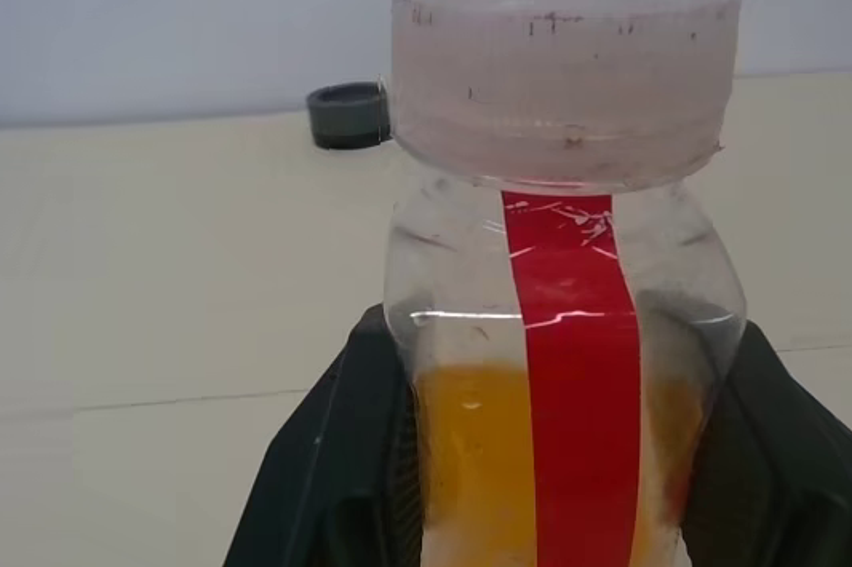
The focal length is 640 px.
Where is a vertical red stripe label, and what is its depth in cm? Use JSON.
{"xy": [569, 280], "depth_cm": 6.4}
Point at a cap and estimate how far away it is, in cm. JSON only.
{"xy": [544, 69], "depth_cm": 5.8}
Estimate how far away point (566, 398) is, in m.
0.062
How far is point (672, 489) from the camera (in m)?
0.070
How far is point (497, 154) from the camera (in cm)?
6.4
